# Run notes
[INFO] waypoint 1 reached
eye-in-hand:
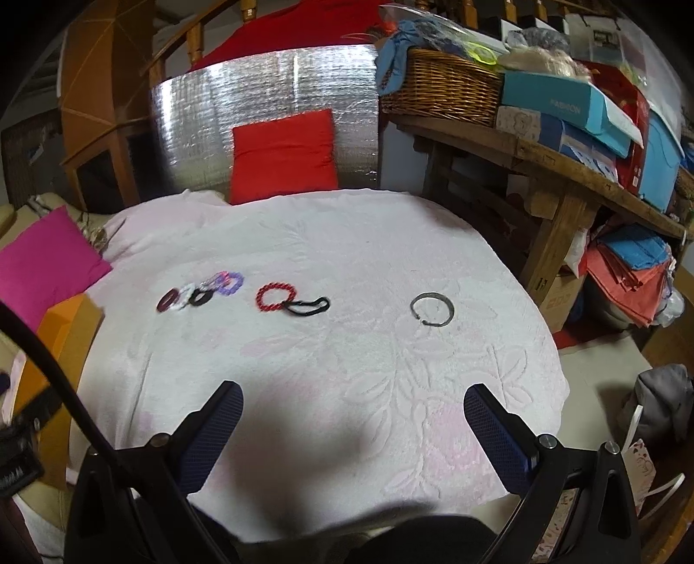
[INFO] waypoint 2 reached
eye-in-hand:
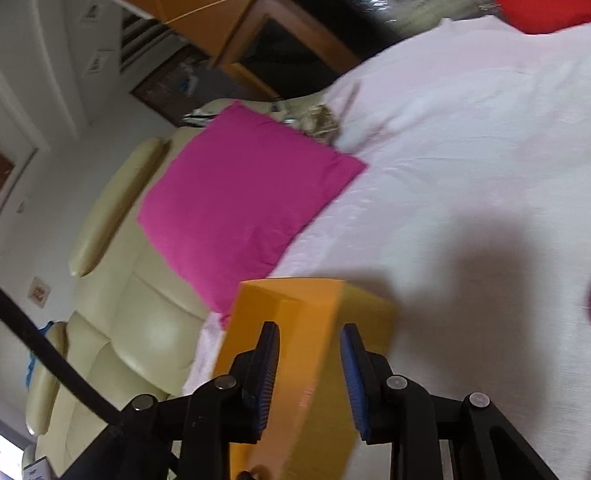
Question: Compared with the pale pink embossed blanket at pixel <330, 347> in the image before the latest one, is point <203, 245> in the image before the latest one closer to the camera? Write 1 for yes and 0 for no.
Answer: 0

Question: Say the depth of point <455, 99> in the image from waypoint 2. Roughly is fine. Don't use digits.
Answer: thirty-three centimetres

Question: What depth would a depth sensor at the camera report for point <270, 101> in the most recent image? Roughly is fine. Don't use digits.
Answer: ninety-five centimetres

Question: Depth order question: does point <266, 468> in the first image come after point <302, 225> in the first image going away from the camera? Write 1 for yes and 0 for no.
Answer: 0

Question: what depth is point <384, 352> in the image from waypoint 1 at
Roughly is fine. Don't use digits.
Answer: thirty-two centimetres

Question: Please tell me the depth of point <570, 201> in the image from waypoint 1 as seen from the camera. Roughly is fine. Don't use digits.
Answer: thirty-nine centimetres

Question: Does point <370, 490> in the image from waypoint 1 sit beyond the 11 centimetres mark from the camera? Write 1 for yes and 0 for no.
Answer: 1

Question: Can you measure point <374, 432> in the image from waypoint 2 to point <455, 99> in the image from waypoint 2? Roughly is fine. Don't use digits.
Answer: forty-four centimetres

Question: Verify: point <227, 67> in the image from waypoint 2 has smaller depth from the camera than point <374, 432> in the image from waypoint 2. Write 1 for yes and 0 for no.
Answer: 0

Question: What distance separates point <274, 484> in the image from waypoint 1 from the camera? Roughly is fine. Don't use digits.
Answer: twenty-one centimetres

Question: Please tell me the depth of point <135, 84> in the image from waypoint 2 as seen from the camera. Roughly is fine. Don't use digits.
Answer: three hundred forty-seven centimetres

